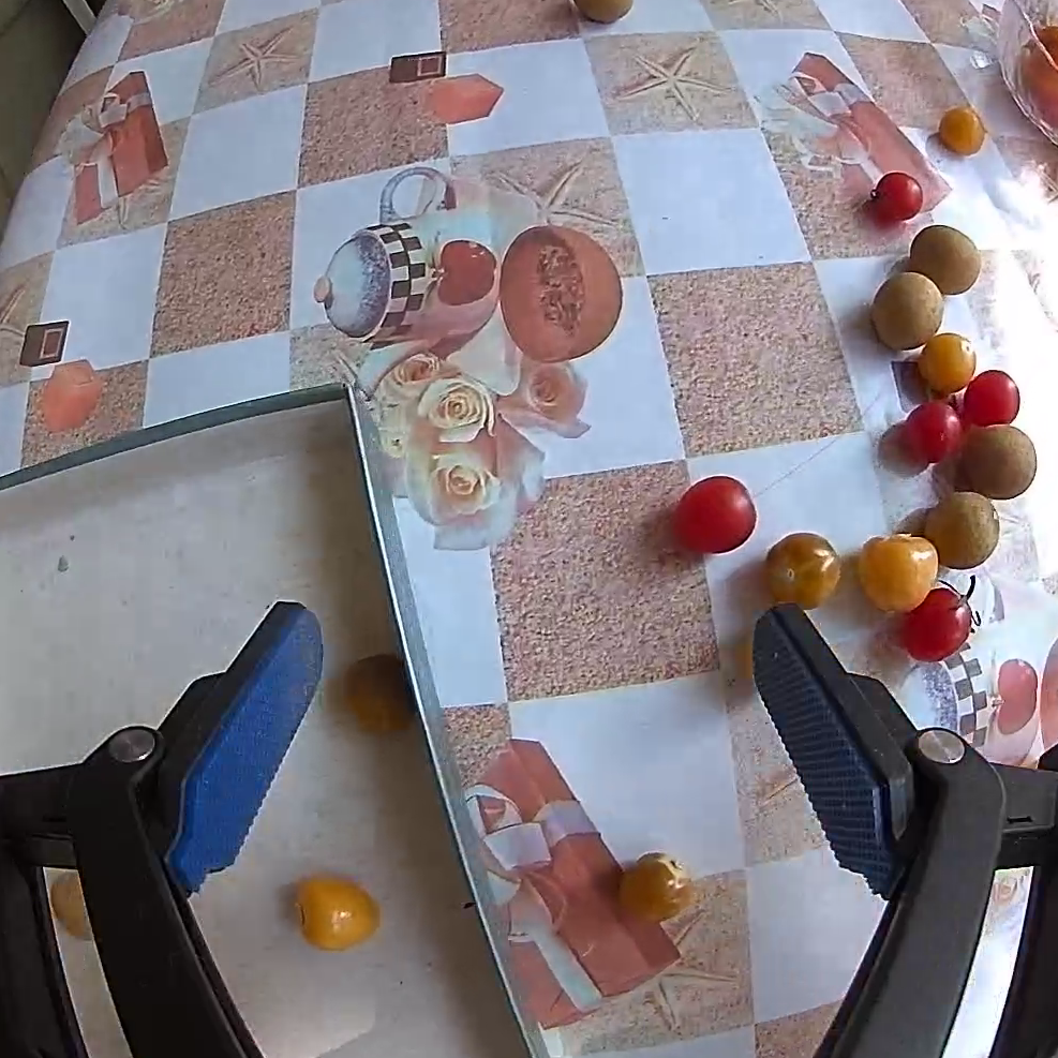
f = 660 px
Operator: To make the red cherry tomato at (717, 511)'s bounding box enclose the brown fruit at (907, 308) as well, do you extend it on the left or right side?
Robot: Right
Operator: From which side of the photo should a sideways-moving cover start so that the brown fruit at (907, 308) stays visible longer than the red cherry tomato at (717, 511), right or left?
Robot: Left
